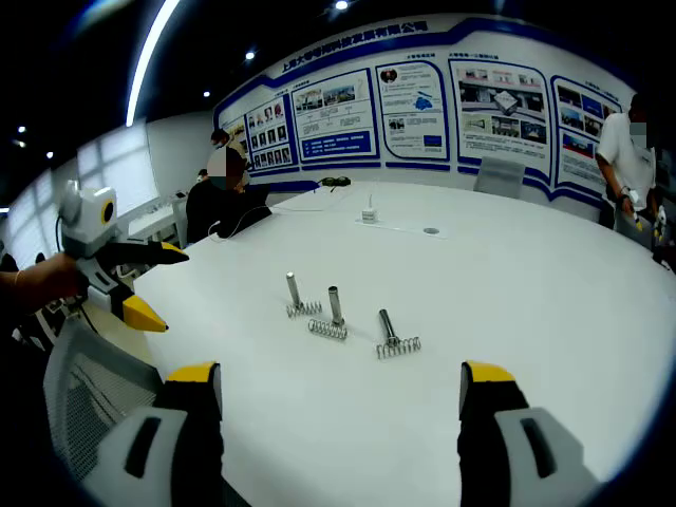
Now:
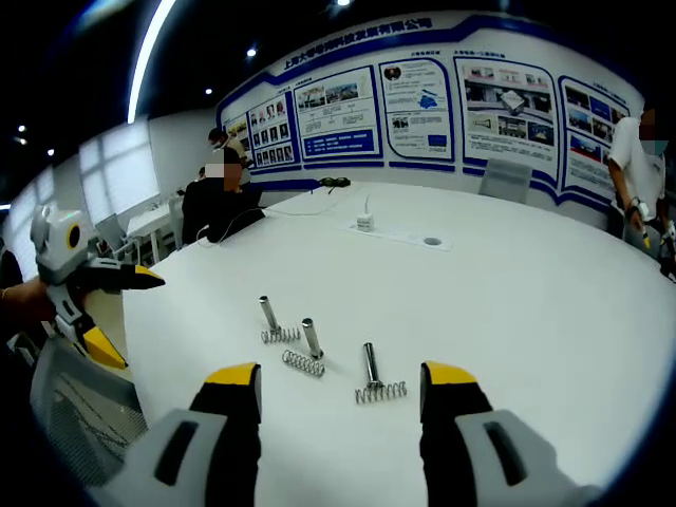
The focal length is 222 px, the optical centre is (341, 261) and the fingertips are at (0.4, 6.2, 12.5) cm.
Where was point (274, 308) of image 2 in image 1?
[297, 286]
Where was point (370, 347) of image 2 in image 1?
[384, 313]
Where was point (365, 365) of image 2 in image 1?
[383, 328]
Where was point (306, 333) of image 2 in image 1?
[331, 300]
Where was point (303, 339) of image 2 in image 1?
[326, 309]
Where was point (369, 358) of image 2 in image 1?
[385, 322]
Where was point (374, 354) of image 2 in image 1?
[389, 318]
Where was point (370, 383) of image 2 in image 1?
[389, 339]
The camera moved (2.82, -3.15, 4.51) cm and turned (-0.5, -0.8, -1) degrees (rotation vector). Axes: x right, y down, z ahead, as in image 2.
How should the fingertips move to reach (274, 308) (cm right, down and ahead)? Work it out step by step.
Same point in image 1: (297, 286)
Lens distortion: too large to triangulate
Depth by eye: about 33.1 cm
Right of the camera: about -10.6 cm
Down from the camera: about 7.5 cm
From the fingertips = (right, down, depth) - fingertips = (-10.6, 7.5, 33.1) - (0.4, 6.2, 12.5) = (-11.0, 1.3, 20.6) cm
Would closing now pinch that exact spot? no
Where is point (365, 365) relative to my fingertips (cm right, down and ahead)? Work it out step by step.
Same point in image 1: (383, 328)
Lens distortion: too large to triangulate
Depth by eye: about 22.9 cm
Right of the camera: about 2.7 cm
Down from the camera: about 11.7 cm
From the fingertips = (right, down, depth) - fingertips = (2.7, 11.7, 22.9) - (0.4, 6.2, 12.5) = (2.3, 5.5, 10.4) cm
Would closing now pinch that exact spot? no
